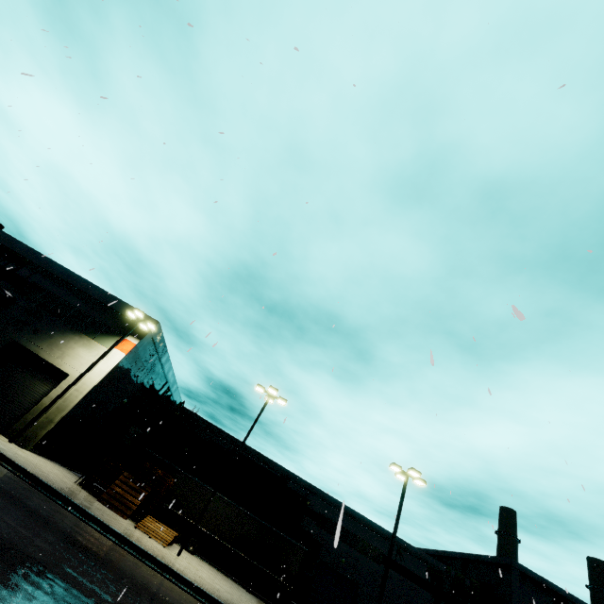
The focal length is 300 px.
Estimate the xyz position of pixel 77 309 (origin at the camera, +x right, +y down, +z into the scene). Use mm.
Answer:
(-17917, 566, 24141)

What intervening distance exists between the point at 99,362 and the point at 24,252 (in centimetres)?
1285

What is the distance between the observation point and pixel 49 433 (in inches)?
750

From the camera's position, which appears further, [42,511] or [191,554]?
[191,554]

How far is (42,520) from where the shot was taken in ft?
30.2

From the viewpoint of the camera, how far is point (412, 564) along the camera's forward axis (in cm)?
3731

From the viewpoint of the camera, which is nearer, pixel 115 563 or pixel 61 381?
pixel 115 563

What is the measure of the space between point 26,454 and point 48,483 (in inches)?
235

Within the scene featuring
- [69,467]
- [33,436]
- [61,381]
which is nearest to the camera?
[33,436]

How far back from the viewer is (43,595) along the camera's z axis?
17.9 ft

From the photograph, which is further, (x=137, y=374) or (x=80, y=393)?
(x=137, y=374)

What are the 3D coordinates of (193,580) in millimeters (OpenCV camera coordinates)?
(-4447, 11478, 12430)

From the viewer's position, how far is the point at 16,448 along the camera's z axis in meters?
16.3

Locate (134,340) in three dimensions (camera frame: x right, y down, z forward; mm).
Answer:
(-12940, 2952, 23328)

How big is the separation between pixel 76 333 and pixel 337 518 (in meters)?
36.5

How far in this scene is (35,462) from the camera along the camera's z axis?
15.8 metres

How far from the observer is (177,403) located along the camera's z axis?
3916 cm

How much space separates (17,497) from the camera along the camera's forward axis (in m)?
9.77

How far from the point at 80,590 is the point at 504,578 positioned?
55289mm

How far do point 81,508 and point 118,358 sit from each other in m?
11.7

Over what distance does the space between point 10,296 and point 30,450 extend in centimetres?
1197

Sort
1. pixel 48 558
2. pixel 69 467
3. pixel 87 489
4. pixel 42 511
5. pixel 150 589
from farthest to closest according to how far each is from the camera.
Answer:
pixel 69 467
pixel 87 489
pixel 42 511
pixel 150 589
pixel 48 558

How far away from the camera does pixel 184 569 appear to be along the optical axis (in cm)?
1342
